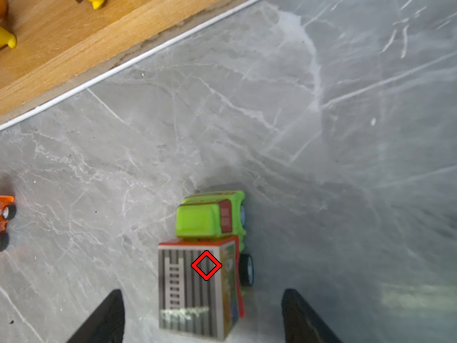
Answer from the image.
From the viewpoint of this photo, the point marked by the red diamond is 8.4 cm away.
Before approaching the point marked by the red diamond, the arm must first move 0.2 cm to the right and 2.0 cm up.
